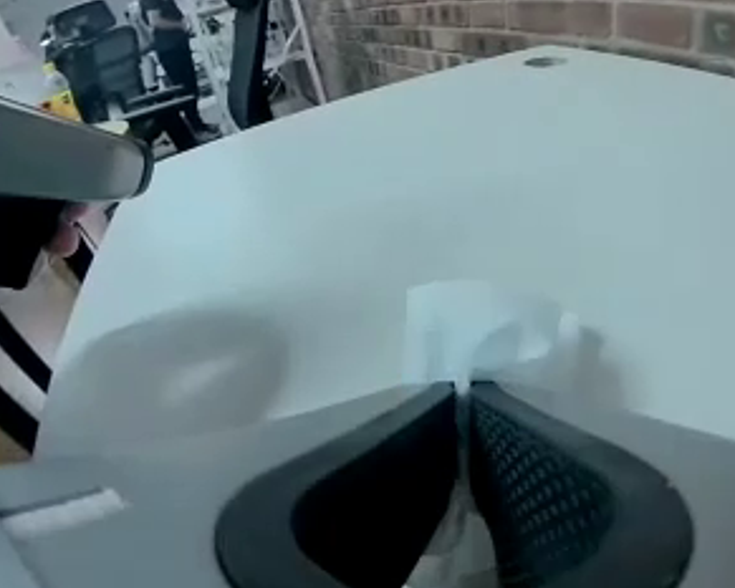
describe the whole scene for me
Two black gripper fingers reach over a white tabletop, with a thin, crumpled white piece that looks like tissue or paper at their tips. A brick wall runs behind the table. At the upper left there's an office chair and a person in dark clothes, with a grey rounded bar closer to the camera.
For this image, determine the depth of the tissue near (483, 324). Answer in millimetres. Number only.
111
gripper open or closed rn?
Closed, or very nearly
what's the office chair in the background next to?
The office chair is next to a standing person in dark clothes.
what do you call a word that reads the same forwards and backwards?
A palindrome
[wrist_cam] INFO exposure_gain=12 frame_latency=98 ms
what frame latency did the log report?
The log reported a frame latency of 98 ms.
